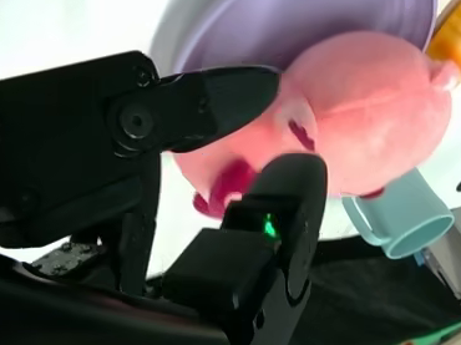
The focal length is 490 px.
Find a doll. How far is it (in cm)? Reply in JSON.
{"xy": [366, 120], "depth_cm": 27.8}
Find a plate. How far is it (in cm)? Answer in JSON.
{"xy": [342, 3], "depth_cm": 31.6}
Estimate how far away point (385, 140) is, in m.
0.29
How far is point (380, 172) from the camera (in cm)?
30.3
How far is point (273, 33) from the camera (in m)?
0.32
